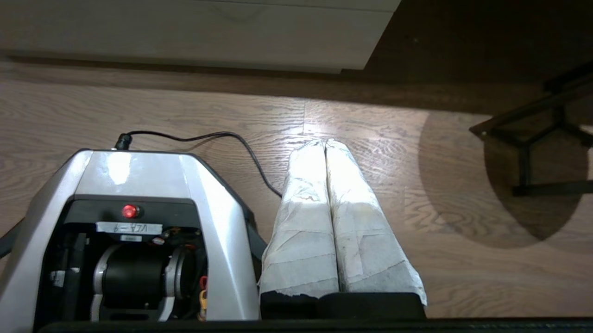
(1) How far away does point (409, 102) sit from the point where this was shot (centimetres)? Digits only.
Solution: 87
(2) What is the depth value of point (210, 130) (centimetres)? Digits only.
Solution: 86
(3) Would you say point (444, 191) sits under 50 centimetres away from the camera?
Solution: no
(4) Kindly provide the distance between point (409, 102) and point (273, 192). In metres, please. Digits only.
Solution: 0.47
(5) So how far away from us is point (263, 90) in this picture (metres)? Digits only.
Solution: 0.87
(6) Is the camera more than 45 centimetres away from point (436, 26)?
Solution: yes
